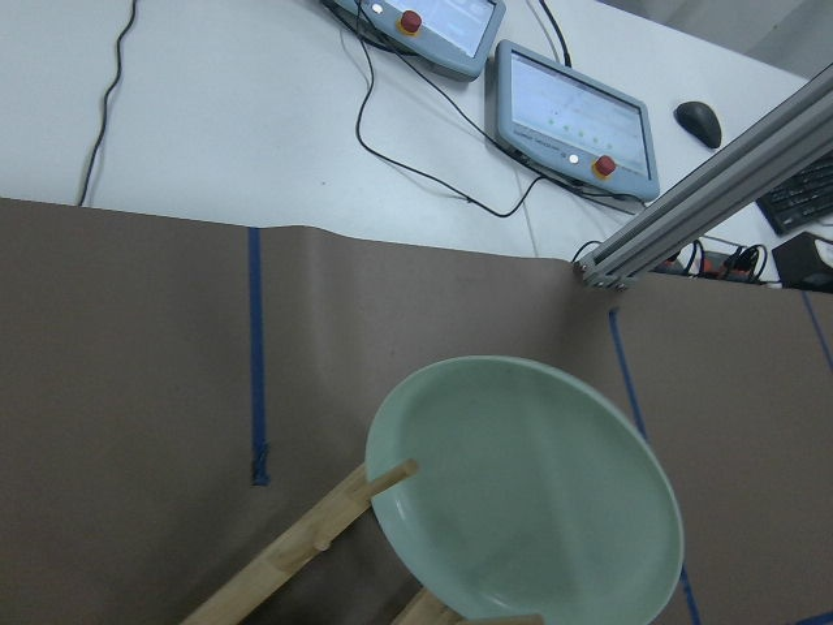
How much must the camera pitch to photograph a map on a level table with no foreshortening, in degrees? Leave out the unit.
37
